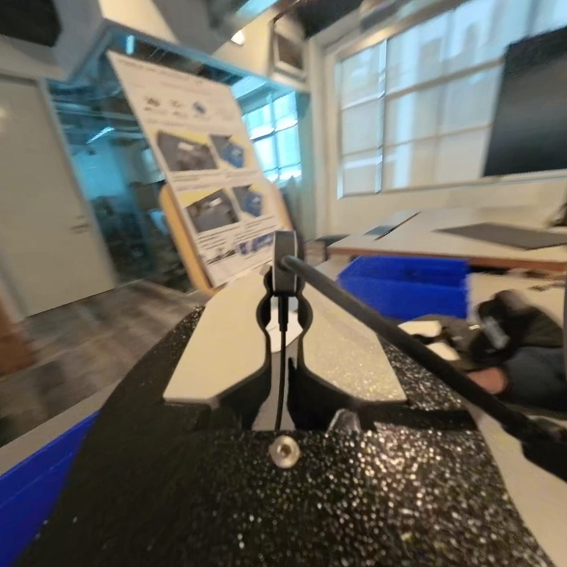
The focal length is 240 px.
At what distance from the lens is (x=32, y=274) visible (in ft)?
8.968

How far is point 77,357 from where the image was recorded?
186.8cm

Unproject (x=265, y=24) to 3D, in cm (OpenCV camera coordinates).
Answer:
(-22.3, -326.4, 303.6)

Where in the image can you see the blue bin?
(405, 283)

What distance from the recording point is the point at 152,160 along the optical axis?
3674mm

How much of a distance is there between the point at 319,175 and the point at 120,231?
3336 mm

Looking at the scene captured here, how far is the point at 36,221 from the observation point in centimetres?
269.5

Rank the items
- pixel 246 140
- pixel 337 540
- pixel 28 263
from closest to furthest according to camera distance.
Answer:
1. pixel 337 540
2. pixel 246 140
3. pixel 28 263

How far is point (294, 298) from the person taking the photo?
74.4 centimetres

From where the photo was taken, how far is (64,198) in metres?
2.843

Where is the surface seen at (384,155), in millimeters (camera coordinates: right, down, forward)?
(1641, -2081, 3930)

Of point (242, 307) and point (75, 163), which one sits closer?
point (242, 307)

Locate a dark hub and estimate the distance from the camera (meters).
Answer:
[285,255], 0.116 meters

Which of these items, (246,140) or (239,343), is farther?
(246,140)

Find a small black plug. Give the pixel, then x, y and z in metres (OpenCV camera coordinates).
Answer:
[282,310], at (-0.001, 0.015, 0.129)

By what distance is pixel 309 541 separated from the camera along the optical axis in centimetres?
3.9

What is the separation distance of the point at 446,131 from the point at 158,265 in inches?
180.06

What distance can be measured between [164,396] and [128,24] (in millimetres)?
3146

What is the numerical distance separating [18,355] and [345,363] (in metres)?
2.641

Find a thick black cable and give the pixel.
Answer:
[383, 329]

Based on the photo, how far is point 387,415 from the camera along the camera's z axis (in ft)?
0.197
